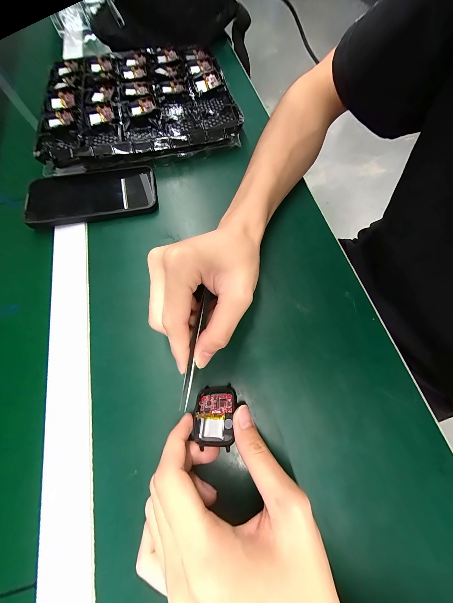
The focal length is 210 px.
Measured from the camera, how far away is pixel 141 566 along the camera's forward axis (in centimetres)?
14.3

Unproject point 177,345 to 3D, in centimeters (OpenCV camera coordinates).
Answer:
(-3.9, 3.4, 16.7)

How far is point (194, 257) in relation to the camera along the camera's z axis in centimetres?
15.4

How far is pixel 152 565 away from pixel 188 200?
34.7 centimetres

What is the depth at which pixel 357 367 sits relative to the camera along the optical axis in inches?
7.95

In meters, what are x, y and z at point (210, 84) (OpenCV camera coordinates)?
(-0.026, -0.344, 0.336)

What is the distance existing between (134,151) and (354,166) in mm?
1389

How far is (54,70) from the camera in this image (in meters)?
0.37

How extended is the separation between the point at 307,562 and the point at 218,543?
0.06m

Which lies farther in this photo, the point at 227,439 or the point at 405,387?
the point at 405,387

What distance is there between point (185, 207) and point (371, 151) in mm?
1441

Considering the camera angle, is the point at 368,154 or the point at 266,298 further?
the point at 368,154

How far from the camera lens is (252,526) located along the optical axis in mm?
130

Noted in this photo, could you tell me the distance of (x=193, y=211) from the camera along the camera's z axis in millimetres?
283

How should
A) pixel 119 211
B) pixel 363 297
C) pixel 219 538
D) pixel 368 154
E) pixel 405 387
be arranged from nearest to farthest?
pixel 219 538 < pixel 405 387 < pixel 363 297 < pixel 119 211 < pixel 368 154

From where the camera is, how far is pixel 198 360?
0.18 meters

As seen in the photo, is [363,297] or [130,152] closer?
[363,297]

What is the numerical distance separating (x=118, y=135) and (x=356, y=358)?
1.361 ft

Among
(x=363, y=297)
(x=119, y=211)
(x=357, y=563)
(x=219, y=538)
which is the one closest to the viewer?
(x=219, y=538)

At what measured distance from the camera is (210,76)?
0.34 metres

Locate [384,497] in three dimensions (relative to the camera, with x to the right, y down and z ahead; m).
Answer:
(0.126, 0.156, 0.169)

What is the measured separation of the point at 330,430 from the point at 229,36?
68.4 cm

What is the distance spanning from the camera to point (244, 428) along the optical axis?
0.538 feet
